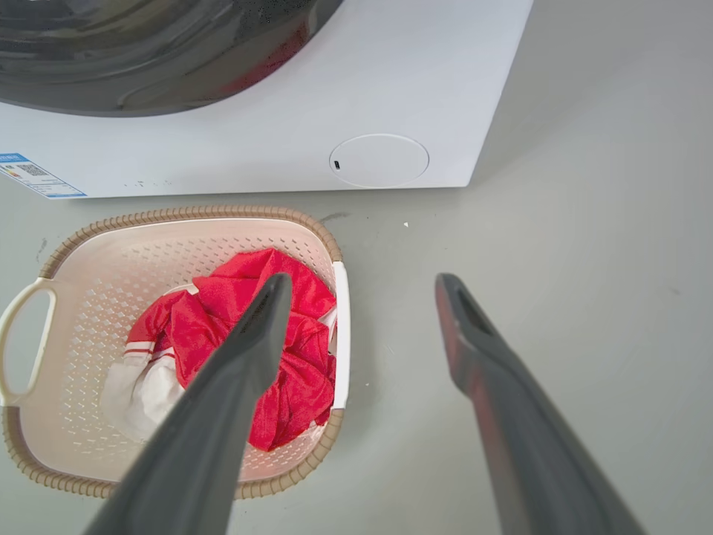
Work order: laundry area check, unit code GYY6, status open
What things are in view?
a basket, red and white clothes, a white appliance, gripper fingers
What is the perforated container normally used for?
holding laundry
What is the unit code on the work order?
The unit code is GYY6.
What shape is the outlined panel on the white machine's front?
an oval
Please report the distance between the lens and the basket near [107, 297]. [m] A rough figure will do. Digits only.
0.41
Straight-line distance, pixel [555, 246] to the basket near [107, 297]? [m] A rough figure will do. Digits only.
0.54
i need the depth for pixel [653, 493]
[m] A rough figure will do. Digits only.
0.37
